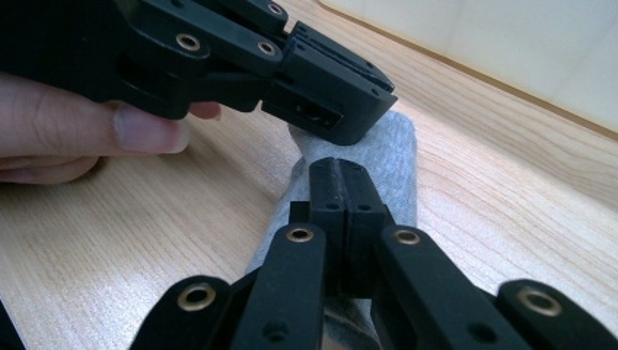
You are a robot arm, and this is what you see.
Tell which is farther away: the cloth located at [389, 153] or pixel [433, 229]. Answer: pixel [433, 229]
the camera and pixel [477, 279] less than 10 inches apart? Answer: yes
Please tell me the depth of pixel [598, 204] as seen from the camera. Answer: 5.1 inches
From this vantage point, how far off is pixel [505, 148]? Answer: 5.8 inches
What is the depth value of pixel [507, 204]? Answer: 5.1 inches
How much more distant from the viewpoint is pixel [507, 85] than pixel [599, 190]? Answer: 1.2 inches
